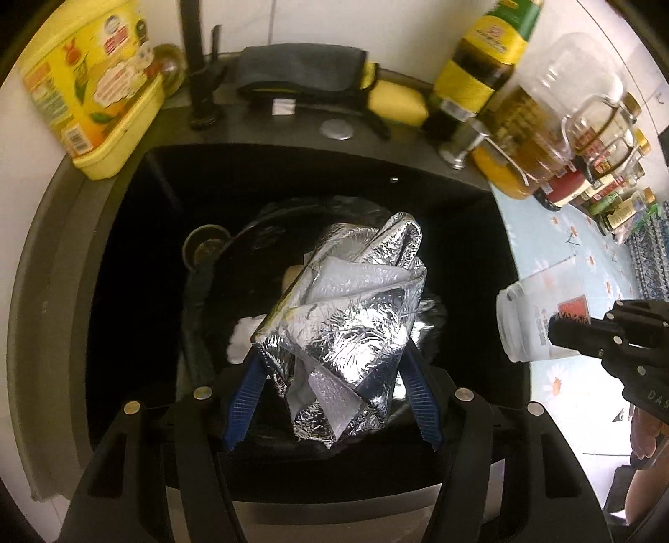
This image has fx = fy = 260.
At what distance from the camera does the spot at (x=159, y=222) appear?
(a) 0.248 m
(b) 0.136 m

(a) 0.248 m

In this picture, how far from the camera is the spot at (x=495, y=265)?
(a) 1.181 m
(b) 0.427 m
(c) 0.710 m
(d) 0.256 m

(d) 0.256 m

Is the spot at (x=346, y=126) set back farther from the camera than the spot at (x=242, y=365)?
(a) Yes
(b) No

(a) Yes

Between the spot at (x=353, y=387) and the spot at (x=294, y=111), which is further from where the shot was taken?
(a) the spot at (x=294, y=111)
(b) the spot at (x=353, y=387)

(a) the spot at (x=294, y=111)

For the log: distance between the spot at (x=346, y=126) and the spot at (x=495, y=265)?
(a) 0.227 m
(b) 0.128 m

(a) 0.227 m

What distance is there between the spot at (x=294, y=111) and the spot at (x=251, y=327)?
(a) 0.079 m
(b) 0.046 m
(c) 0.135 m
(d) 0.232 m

(d) 0.232 m

